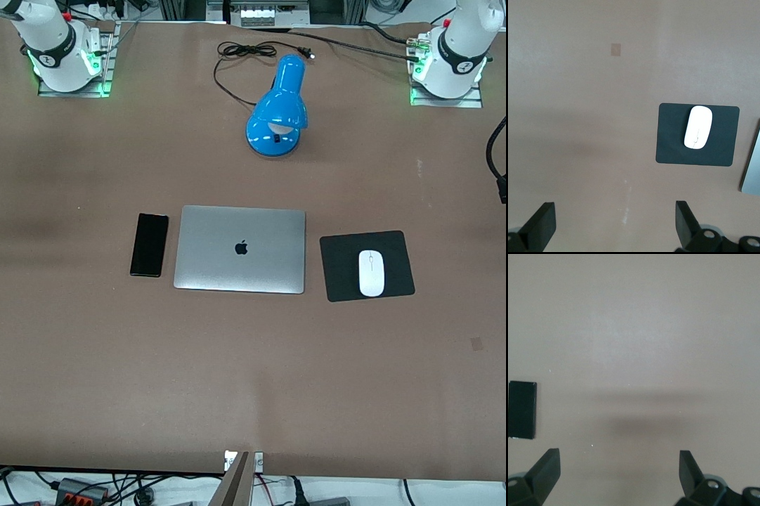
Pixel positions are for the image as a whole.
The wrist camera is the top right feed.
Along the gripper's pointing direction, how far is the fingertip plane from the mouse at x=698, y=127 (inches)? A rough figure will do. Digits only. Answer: 14
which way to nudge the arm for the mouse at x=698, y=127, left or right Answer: right
